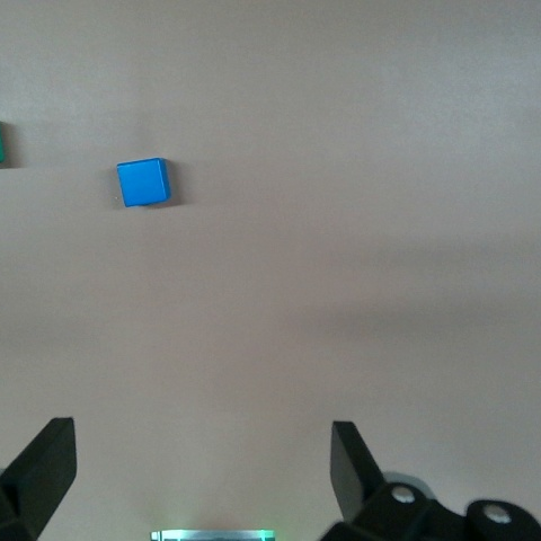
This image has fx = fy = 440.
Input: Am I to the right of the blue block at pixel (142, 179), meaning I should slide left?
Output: yes
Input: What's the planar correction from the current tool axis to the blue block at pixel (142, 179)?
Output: left by 3.7in; up by 4.9in
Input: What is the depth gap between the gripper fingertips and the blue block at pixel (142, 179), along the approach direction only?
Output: about 13.8in
